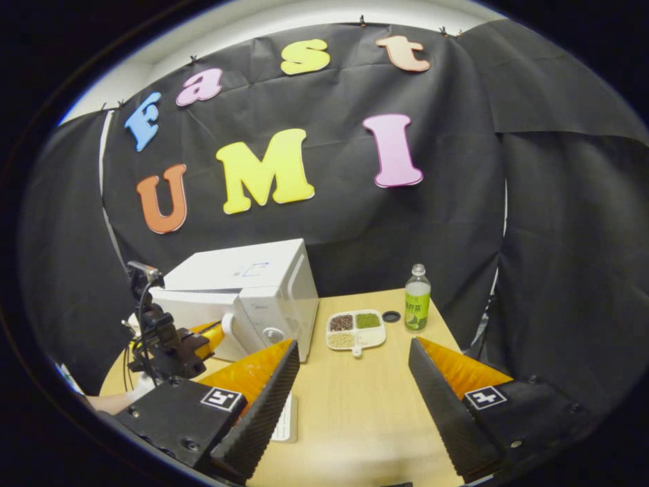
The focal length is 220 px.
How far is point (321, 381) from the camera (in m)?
0.435
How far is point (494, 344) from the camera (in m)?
0.992
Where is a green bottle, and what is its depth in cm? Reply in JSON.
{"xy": [419, 285], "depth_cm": 50.3}
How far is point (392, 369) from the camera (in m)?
0.448
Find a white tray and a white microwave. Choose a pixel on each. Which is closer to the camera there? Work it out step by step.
White tray: pixel (369, 337), depth ~ 55.8 cm
White microwave: pixel (246, 285), depth ~ 42.4 cm
Compare the depths: 42.4 < 55.8
Answer: white microwave
